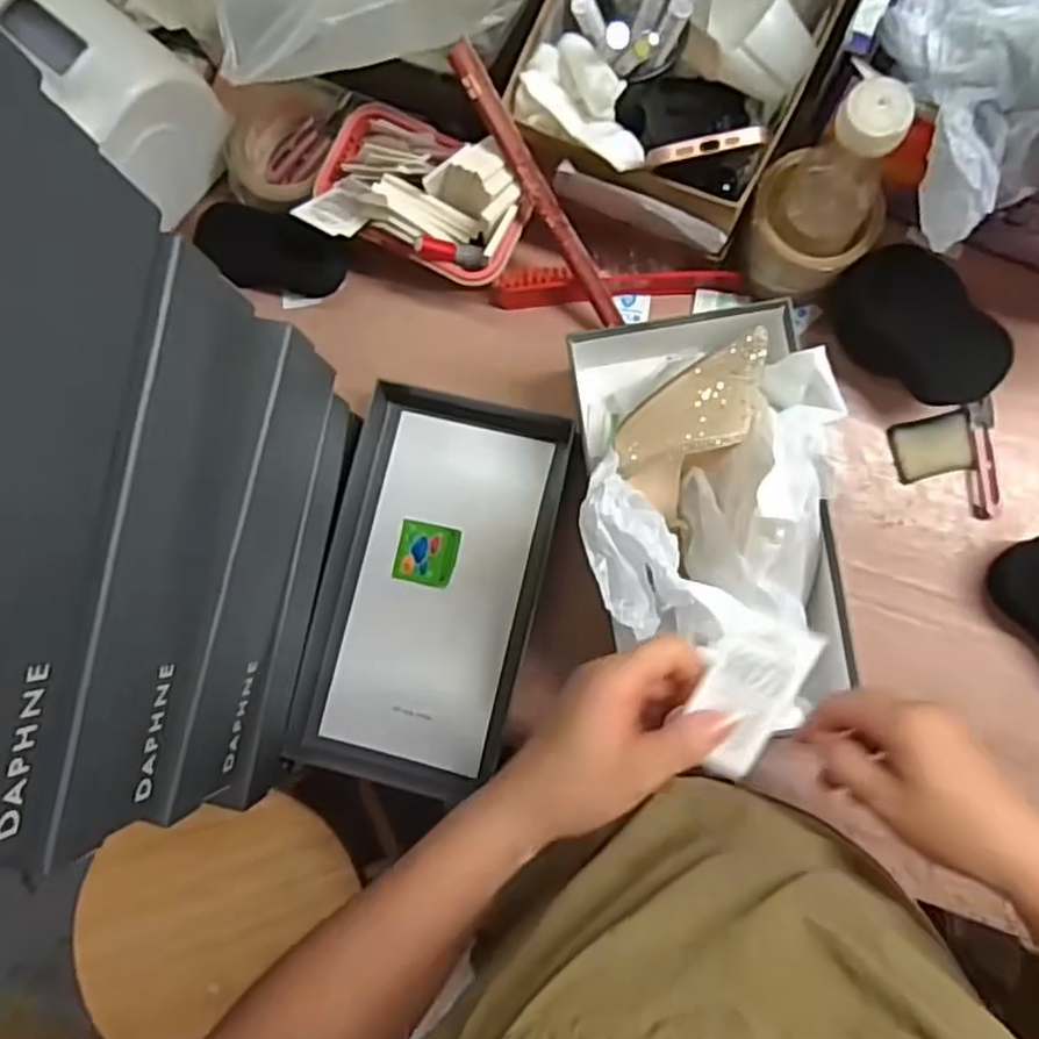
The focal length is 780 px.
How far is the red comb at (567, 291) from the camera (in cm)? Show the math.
Edges: (489, 292), (738, 272)
True span ≈ 20.1 cm
Apparent span = sqrt((738 - 489)^2 + (292 - 272)^2) = 250 px
Distance = focal length * true span / apparent span = 780 * 20.1 / 250 = 62.7 cm
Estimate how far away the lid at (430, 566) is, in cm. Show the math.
Edges: (476, 400), (382, 785)
True span ≈ 31.8 cm
Apparent span = sqrt((476 - 382)^2 + (785 - 400)^2) = 396 px
Distance = focal length * true span / apparent span = 780 * 31.8 / 396 = 62.6 cm
